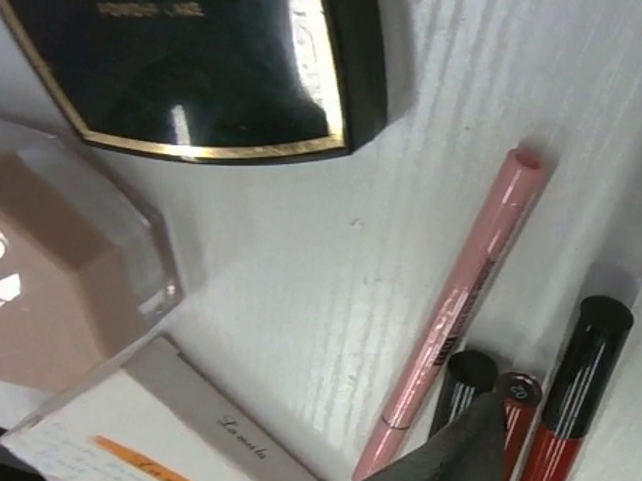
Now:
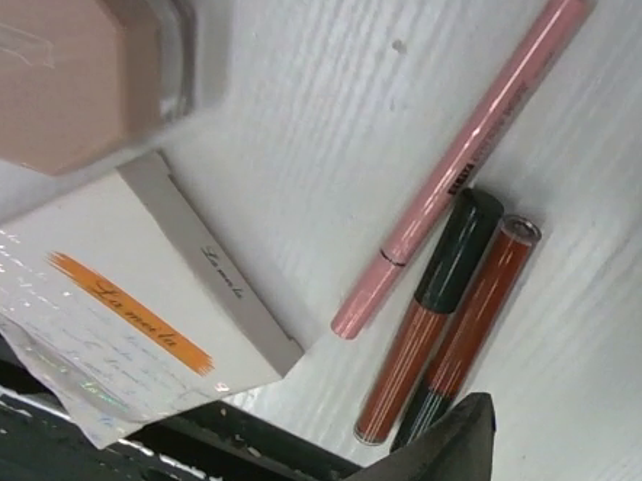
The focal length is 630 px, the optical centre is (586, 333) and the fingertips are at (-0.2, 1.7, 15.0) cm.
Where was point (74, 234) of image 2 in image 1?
[103, 420]
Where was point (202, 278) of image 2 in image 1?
[218, 447]
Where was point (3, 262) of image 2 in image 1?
[56, 445]
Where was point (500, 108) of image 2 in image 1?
[471, 283]
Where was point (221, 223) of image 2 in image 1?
[238, 391]
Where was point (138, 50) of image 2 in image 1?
[100, 277]
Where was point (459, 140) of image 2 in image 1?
[436, 315]
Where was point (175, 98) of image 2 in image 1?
[158, 295]
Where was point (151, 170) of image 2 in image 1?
[158, 355]
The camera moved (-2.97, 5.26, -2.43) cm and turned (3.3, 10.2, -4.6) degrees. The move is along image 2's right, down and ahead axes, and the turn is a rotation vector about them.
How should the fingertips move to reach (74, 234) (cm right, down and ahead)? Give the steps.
In image 1: (103, 420)
Lens distortion: small
Without the rotation = (103, 420) rotated by (-3.3, -10.2, 4.6) degrees = (-120, 425)
Parallax in x = -120 - 74 = -194 px
Pixels from centre = -120 - 586 = -706 px
Depth = (focal length · move right - pixels from centre · move ahead) / parallax = (630 · (-2.97) - (-706) · (-2.43)) / (-194) = (-1871.1 - 1715.58) / (-194) = -3586.68 / (-194) = 18.5 cm
Right of the camera ≈ -15.2 cm
Down from the camera ≈ -2.9 cm
From the fingertips = (right, down, depth) - fingertips = (-15.2, -2.9, 18.5) - (-0.2, 1.7, 15.0) = (-15.0, -4.6, 3.5) cm
Between the fingers? no
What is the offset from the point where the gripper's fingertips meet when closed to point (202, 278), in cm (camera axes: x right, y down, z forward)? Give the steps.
In image 1: (218, 447)
Lens distortion: small
Without the rotation = (218, 447) rotated by (-3.3, -10.2, 4.6) degrees = (31, 464)
Parallax in y = 464 - 278 = 186 px
Pixels from centre = 464 - 333 = 131 px
Depth = (focal length · move down - pixels from centre · move ahead) / parallax = (630 · 5.26 - 131 · (-2.43)) / 186 = (3313.8 - (-318.33)) / 186 = 3632.13 / 186 = 19.5 cm
Right of the camera = (x - centre x) · depth / focal length = (202 - 586) · 19.5 / 630 = -11.9 cm
Down from the camera = (y - centre y) · depth / focal length = (278 - 333) · 19.5 / 630 = -1.7 cm
From the fingertips = (right, down, depth) - fingertips = (-11.9, -1.7, 19.5) - (-0.2, 1.7, 15.0) = (-11.7, -3.4, 4.5) cm
Between the fingers? no
